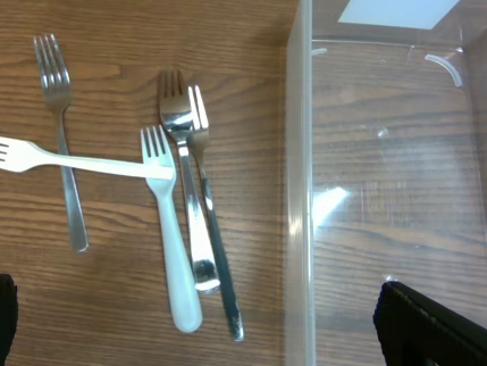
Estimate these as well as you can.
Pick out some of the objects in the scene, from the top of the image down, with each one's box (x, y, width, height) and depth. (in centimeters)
- silver metal fork: [34, 34, 55, 218]; 32.6 cm
- silver metal fork: [158, 70, 62, 223]; 30.8 cm
- silver metal fork: [188, 85, 56, 256]; 31.0 cm
- white plastic fork: [141, 126, 61, 207]; 27.7 cm

